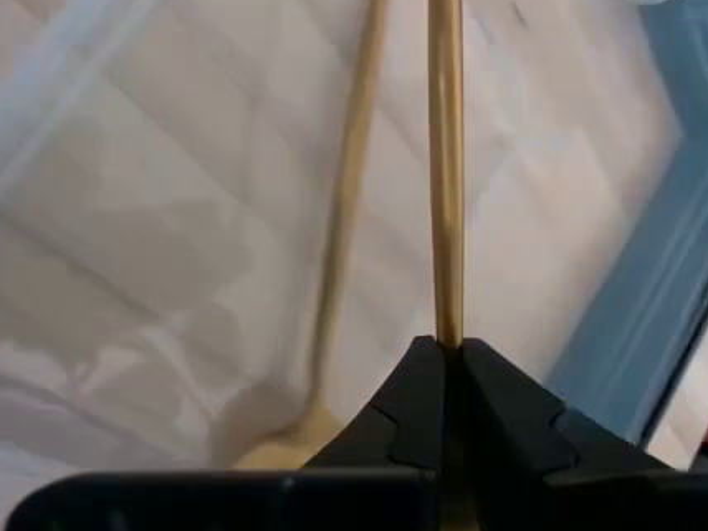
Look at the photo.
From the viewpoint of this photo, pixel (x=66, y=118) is 128 mm away.
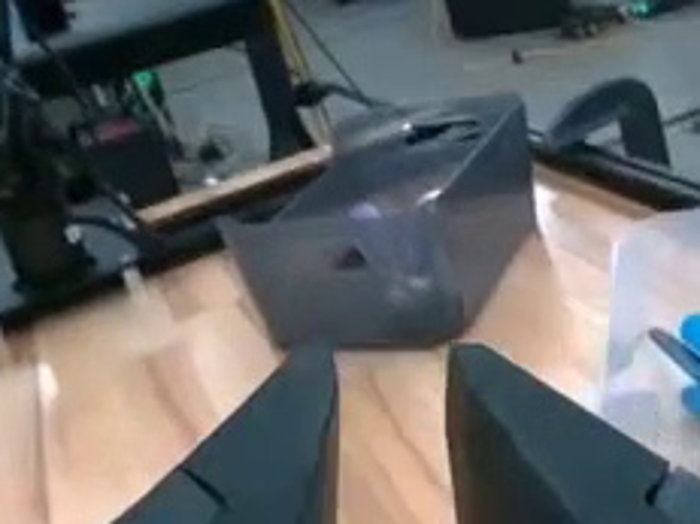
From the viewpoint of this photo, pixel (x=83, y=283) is 711 mm away.
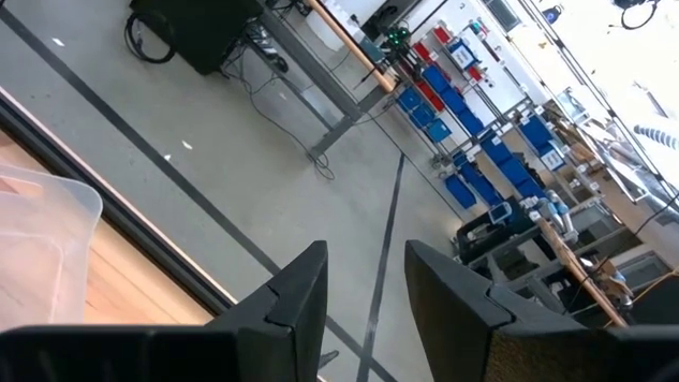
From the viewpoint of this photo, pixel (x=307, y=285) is 74 mm away.
